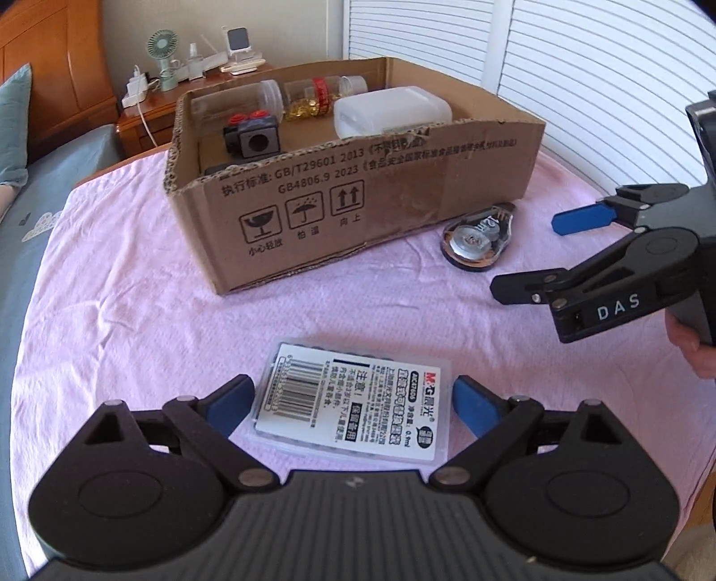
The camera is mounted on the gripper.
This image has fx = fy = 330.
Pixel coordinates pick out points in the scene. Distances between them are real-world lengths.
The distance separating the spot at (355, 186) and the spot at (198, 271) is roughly 4.5 inches.
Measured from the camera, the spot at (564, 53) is 14.0 inches away.
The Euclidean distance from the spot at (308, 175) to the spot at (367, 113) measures 4.6 inches.
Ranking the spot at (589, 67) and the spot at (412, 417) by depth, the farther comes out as the spot at (589, 67).
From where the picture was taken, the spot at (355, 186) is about 6.7 inches away.
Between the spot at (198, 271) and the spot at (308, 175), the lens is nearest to the spot at (308, 175).
